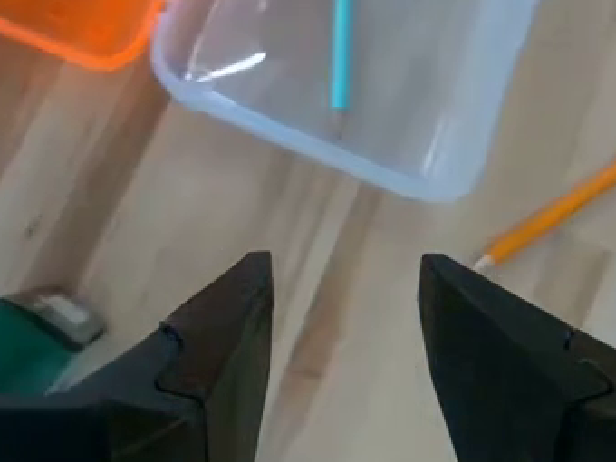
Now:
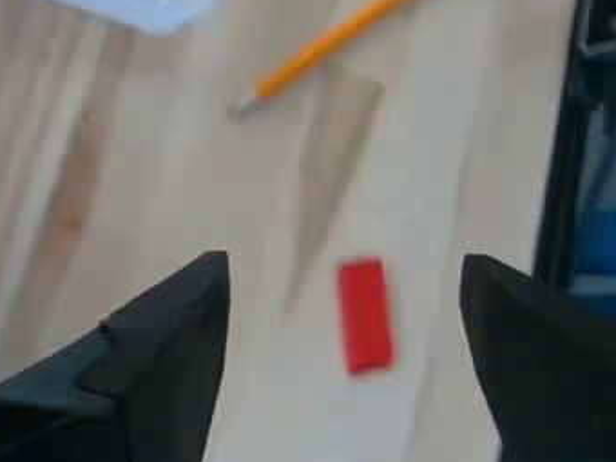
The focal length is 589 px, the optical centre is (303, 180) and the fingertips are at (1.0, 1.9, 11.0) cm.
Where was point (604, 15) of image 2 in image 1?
out of view
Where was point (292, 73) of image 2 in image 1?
[526, 241]
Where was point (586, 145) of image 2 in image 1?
out of view
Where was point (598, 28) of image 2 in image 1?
out of view
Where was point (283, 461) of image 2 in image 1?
out of view
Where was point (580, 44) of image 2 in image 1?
out of view
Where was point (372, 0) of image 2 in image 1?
[604, 169]
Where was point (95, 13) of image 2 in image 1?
[351, 176]
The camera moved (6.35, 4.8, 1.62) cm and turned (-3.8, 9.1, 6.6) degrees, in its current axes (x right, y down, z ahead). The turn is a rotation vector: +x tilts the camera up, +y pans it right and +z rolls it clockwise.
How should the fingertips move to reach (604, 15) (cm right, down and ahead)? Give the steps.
In image 1: out of view, so can't triangulate
Estimated depth ≈ 30.7 cm
Right of the camera ≈ 15.9 cm
Down from the camera ≈ -8.7 cm
From the fingertips = (right, down, depth) − fingertips = (15.9, -8.7, 30.7) − (1.0, 1.9, 11.0) = (14.9, -10.6, 19.7) cm
Between the fingers? no
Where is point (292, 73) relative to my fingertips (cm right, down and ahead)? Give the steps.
In image 1: (526, 241)
Lens distortion: small
Corrected for the turn = (526, 241) rotated by (3.8, -9.1, -6.6) degrees = (427, 180)
Disparity in x = 427 − 292 = 135 px
Pixels from centre = 427 − 303 = 124 px
Depth = (focal length × move right − pixels from centre × move ahead) / disparity = (589 × 6.35 − 124 × 1.62) / 135 = (3740.15 − 200.88) / 135 = 3539.27 / 135 = 26.2 cm
Right of the camera = (x − centre x) × depth / focal length = (292 − 303) × 26.2 / 589 = -0.5 cm
Down from the camera = (y − centre y) × depth / focal length = (73 − 180) × 26.2 / 589 = -4.8 cm
From the fingertips = (right, down, depth) − fingertips = (-0.5, -4.8, 26.2) − (1.0, 1.9, 11.0) = (-1.5, -6.7, 15.2) cm
Between the fingers? no
